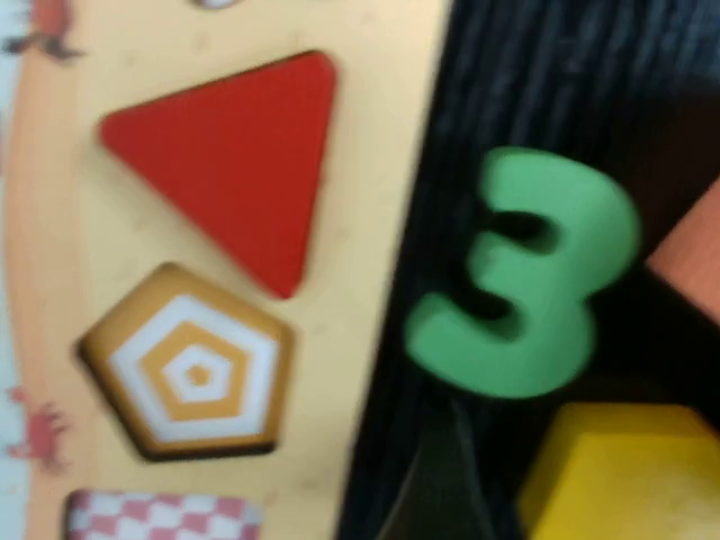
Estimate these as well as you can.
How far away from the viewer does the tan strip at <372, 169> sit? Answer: That's 98 millimeters.
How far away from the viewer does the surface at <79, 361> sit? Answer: That's 107 millimeters.
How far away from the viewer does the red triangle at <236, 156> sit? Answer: That's 94 millimeters.
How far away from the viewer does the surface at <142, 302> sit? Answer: That's 105 millimeters.
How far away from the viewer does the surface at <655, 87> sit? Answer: That's 97 millimeters.
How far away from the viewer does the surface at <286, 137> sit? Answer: That's 93 millimeters.
